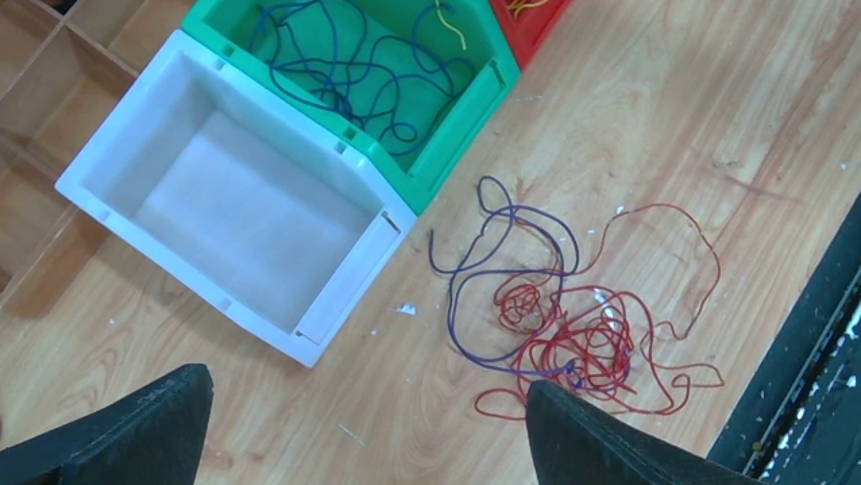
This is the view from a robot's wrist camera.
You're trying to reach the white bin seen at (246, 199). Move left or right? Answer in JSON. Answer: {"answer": "left"}
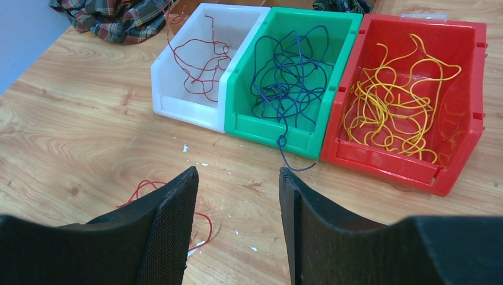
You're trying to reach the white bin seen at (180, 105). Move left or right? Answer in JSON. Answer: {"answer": "left"}
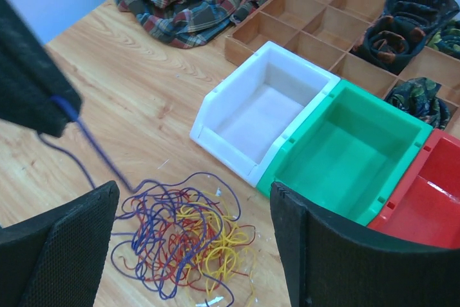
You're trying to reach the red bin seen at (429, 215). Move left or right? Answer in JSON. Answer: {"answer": "right"}
